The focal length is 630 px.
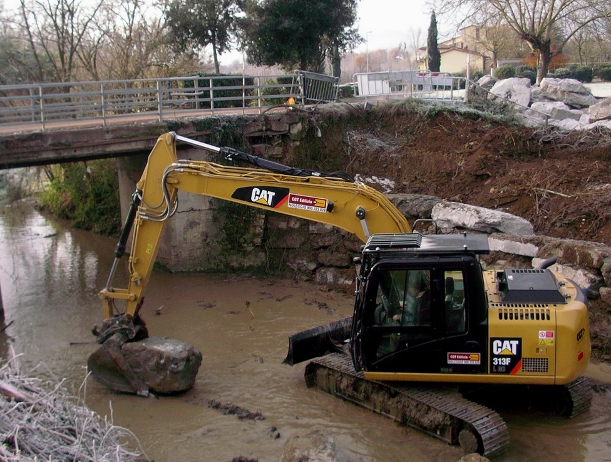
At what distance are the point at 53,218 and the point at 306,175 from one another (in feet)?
59.3

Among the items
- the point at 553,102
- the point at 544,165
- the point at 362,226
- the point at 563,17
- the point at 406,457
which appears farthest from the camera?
the point at 563,17

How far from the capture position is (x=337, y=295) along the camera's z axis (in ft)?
43.3

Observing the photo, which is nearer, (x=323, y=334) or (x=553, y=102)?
(x=323, y=334)

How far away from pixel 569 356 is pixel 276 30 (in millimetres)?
18613

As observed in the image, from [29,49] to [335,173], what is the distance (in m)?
20.5

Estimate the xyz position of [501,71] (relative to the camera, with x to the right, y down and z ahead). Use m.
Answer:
(9.94, -8.08, 32.08)

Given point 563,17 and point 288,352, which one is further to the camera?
point 563,17

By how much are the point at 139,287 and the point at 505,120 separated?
33.4ft

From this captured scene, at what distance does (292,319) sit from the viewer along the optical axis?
468 inches

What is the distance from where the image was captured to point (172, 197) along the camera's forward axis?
9454mm

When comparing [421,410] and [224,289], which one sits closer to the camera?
[421,410]

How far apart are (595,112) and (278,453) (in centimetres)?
1254

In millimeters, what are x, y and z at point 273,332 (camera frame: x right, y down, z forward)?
(-568, 1821, 11294)

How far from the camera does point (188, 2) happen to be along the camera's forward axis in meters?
23.5

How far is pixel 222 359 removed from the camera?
1020 cm

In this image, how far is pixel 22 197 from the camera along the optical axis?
27.1 m

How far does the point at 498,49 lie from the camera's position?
1421 inches

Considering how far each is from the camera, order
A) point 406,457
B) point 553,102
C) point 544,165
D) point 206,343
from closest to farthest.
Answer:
point 406,457 → point 206,343 → point 544,165 → point 553,102

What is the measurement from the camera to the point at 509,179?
13401 mm

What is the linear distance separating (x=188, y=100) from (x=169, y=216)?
264 inches

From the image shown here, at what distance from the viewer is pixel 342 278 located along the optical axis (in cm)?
1384

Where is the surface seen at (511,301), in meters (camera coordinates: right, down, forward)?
(2.34, 0.80, 7.16)
